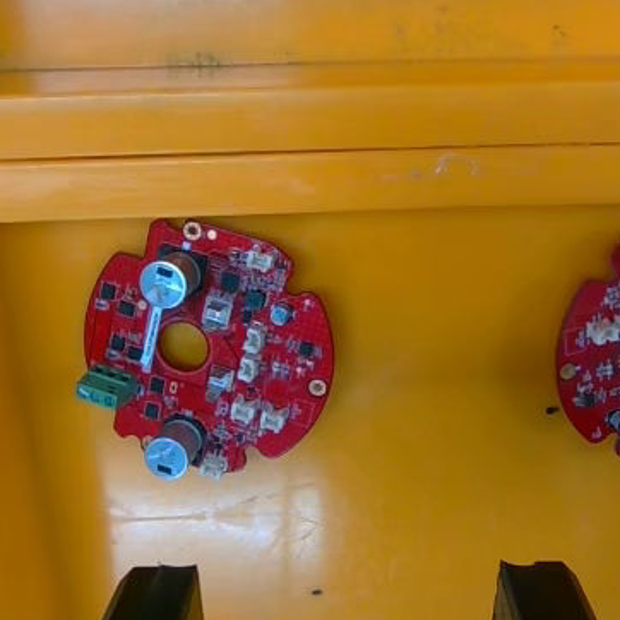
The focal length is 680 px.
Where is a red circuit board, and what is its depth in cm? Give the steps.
Position in the image: (117, 315)
Opposite edges: (88, 305), (331, 383)
Size in the image = √((331 - 88)² + (383 - 305)²) = 255 px
Actual size ≈ 9.2 cm
Depth = focal length · actual size / size in the image = 680 · 9.2 / 255 = 24.5 cm
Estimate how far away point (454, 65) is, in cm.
22.2
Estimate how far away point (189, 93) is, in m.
0.160
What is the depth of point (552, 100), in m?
0.163
